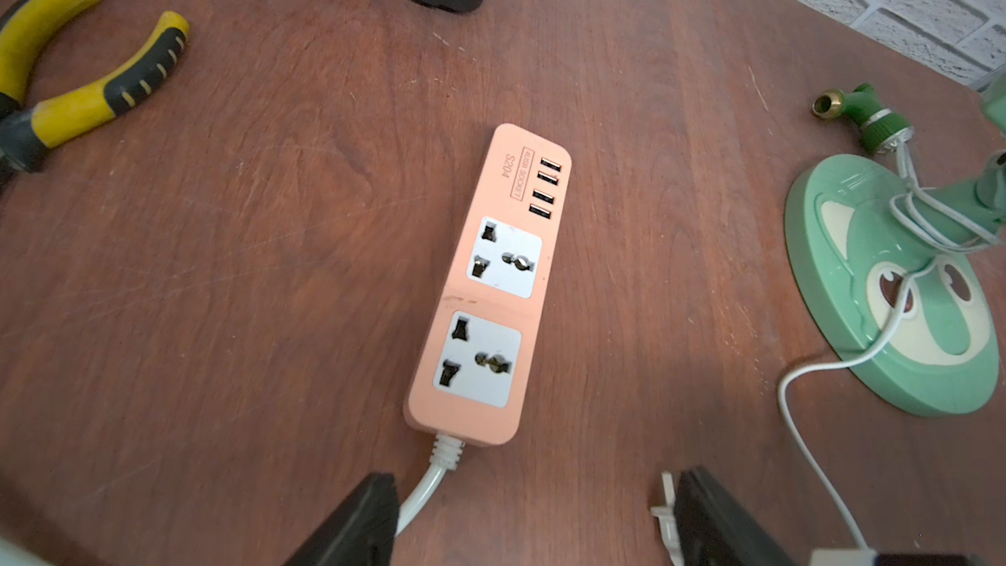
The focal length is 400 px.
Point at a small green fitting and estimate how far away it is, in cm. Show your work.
Pixel: (886, 129)
Endpoints: (829, 90), (901, 142)
Apparent span = √((901 - 829)² + (142 - 90)²) = 89 px
Actual span ≈ 8.4 cm
Depth = focal length · actual span / apparent span = 400 · 8.4 / 89 = 37.8 cm
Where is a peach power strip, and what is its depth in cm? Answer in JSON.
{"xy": [471, 379], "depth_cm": 17.5}
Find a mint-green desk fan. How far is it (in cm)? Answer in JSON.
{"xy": [870, 226], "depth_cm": 32.4}
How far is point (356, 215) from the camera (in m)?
0.210
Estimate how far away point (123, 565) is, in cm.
13.9
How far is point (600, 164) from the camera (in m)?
0.283
